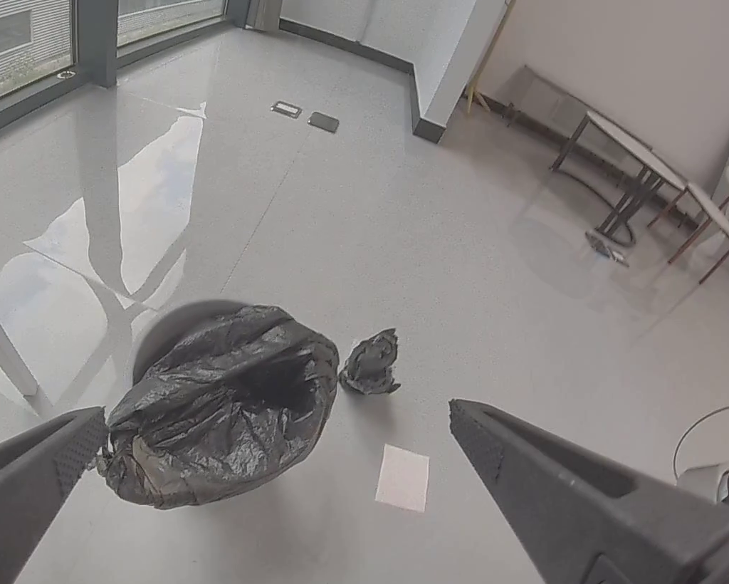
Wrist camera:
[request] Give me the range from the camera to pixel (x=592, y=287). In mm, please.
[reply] ~1414 mm
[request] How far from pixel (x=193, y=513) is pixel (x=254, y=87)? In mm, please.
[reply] ~1591 mm
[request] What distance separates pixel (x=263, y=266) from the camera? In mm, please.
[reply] ~824 mm
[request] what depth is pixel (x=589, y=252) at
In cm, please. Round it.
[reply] ~162 cm
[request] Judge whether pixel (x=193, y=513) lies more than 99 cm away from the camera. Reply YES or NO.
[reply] NO
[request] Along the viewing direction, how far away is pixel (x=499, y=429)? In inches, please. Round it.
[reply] ~3 in
